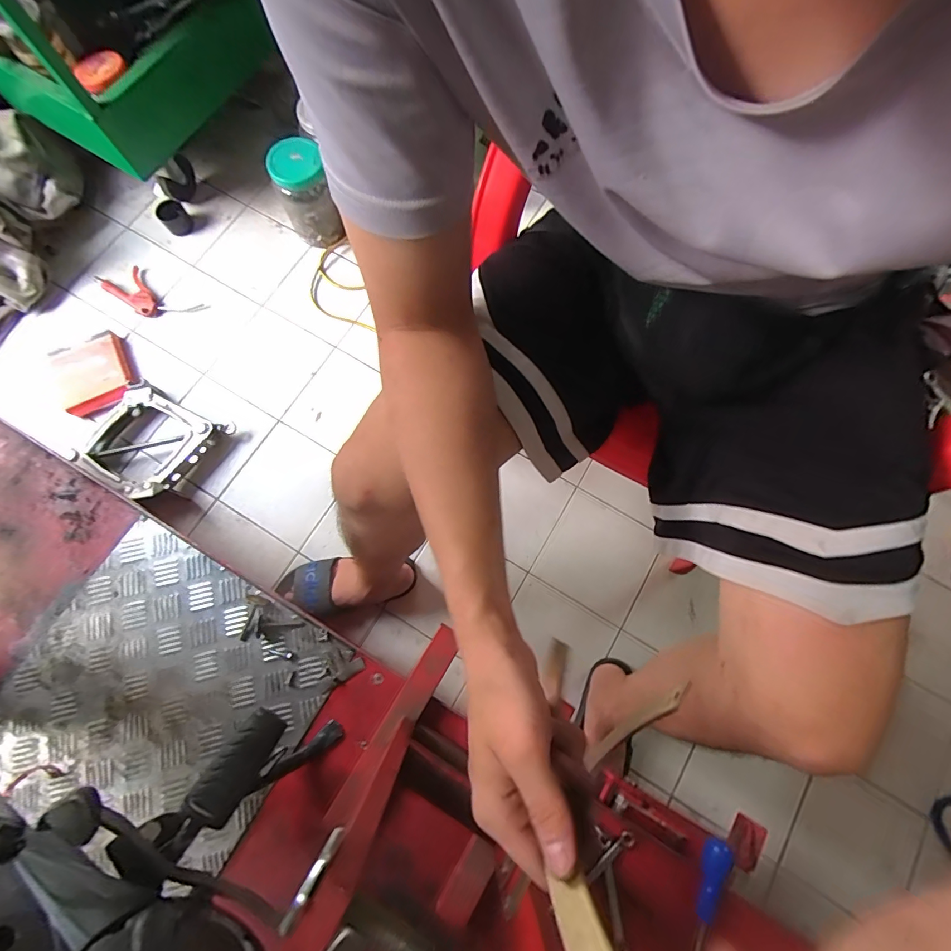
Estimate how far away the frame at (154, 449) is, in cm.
87.9
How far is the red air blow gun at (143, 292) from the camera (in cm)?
97.2
